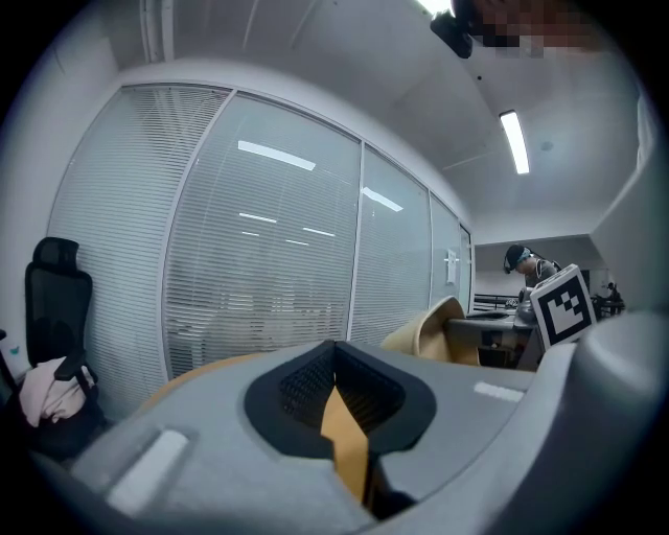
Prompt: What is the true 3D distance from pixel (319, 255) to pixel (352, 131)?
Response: about 1.160 meters

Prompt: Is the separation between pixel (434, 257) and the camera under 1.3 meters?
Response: no

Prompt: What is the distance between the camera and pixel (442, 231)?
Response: about 1.931 meters

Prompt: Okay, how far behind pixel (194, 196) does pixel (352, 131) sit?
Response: about 0.522 meters

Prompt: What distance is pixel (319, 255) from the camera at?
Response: about 0.975 meters

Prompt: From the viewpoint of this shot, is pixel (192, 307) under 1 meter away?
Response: yes

